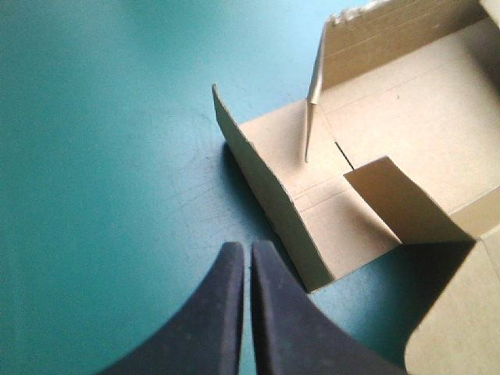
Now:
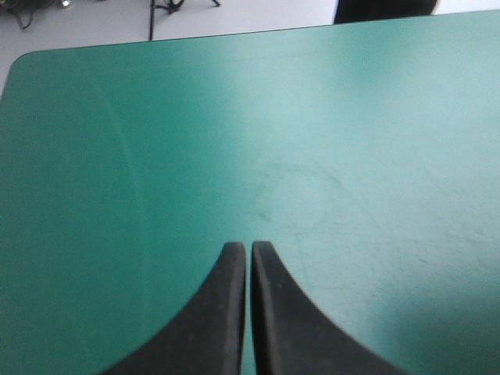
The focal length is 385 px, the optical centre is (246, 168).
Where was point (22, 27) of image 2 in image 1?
out of view
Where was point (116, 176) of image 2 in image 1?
out of view
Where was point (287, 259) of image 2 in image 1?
[164, 201]
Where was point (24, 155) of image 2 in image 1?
out of view
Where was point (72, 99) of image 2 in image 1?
out of view
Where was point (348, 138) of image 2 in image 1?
[212, 73]
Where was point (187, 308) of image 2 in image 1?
on the gripper
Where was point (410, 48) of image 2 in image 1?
out of view
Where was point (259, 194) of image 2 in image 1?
[128, 143]
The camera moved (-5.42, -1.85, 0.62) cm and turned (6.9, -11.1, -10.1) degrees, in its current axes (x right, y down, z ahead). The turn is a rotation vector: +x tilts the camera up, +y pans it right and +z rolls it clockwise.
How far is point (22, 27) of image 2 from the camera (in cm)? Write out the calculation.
Same point in image 1: out of view, so can't triangulate
Estimated depth ≈ 177.8 cm
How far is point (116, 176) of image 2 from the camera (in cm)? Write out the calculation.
Same point in image 1: out of view, so can't triangulate
Estimated depth ≈ 42.5 cm
